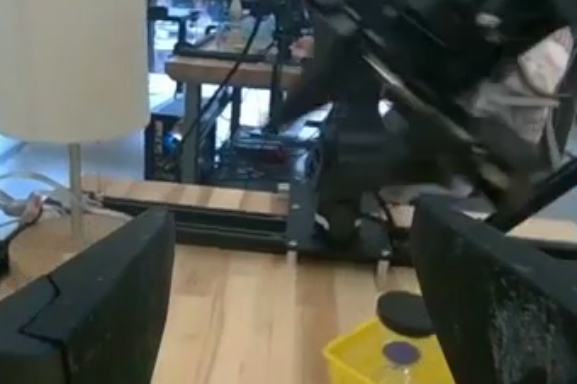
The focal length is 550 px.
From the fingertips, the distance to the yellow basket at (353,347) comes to 36.7 cm.
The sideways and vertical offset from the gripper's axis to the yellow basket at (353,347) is 7.2 cm right and 25.5 cm down.
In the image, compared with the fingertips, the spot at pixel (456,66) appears higher.
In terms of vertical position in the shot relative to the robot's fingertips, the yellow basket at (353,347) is further down.
